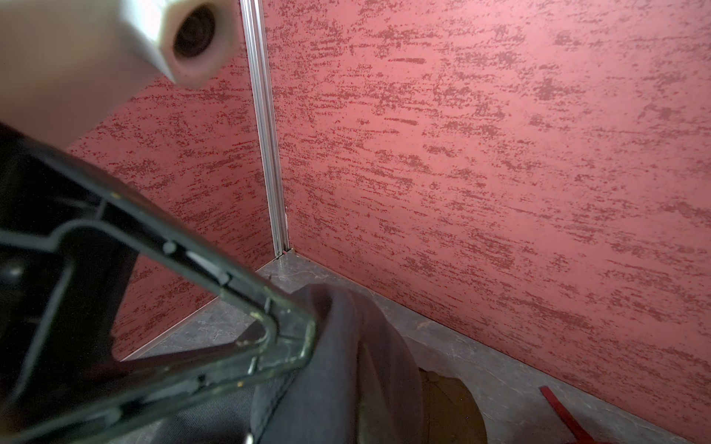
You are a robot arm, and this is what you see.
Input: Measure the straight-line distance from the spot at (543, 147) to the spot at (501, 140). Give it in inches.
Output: 2.1
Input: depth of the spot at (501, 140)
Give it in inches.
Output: 14.5
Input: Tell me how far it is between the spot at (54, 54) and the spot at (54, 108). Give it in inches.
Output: 0.6
